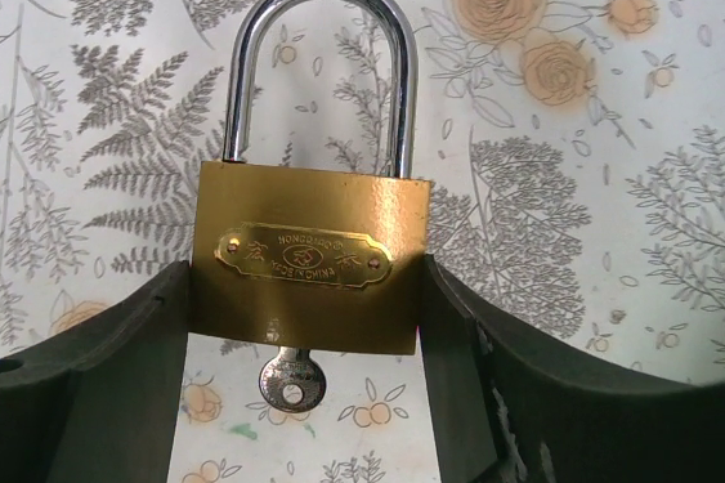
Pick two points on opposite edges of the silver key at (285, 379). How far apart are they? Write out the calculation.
Real size ≈ 2.0 cm
Endpoints: (259, 379), (325, 379)
Size in the image = 325 - 259 = 66 px
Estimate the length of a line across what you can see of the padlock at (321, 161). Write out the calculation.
Real size ≈ 5.4 cm
Endpoints: (223, 152), (409, 170)
Size in the image = √((409 - 223)² + (170 - 152)²) = 187 px
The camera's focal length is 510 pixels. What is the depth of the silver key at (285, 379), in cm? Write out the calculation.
Depth = focal length · real size / size in the image = 510 · 2.0 / 66 = 15.5 cm
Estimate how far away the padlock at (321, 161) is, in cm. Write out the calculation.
Depth = focal length · real size / size in the image = 510 · 5.4 / 187 = 14.7 cm
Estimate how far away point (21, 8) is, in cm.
23.3
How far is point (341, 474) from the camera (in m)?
0.224
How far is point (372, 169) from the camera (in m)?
0.220
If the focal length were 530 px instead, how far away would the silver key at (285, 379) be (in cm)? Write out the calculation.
Depth = focal length · real size / size in the image = 530 · 2.0 / 66 = 16.1 cm
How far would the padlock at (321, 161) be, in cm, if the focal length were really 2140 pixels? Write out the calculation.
Depth = focal length · real size / size in the image = 2140 · 5.4 / 187 = 61.8 cm
